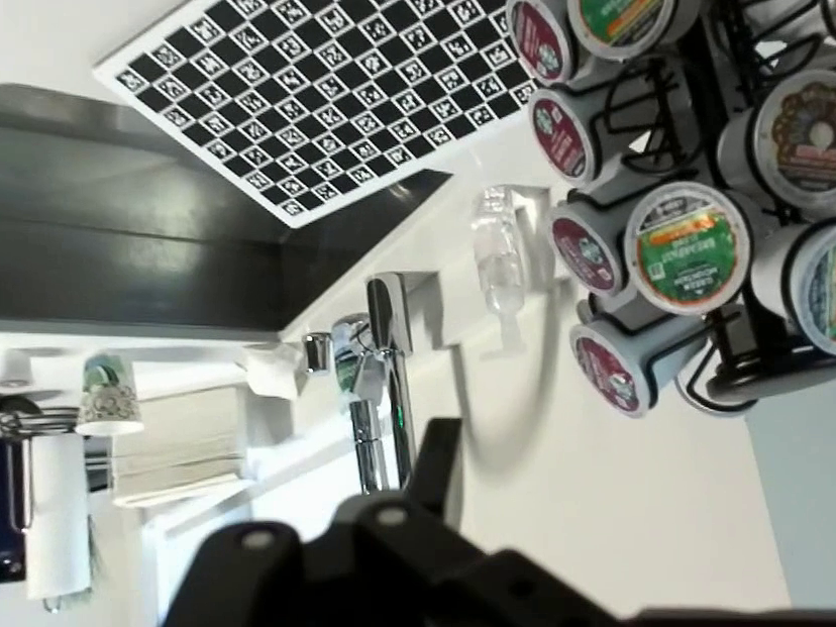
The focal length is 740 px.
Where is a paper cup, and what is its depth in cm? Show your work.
Position in the image: (109, 400)
Opposite edges: (110, 353), (110, 435)
Apparent span = 435 − 353 = 82 px
Real span ≈ 11.7 cm
Distance = focal length × real span ÷ apparent span = 740 × 11.7 ÷ 82 = 105.6 cm
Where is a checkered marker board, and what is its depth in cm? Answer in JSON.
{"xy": [316, 92], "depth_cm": 54.4}
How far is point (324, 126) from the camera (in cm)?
57.1
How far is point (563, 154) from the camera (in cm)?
35.4
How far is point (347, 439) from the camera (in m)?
1.321
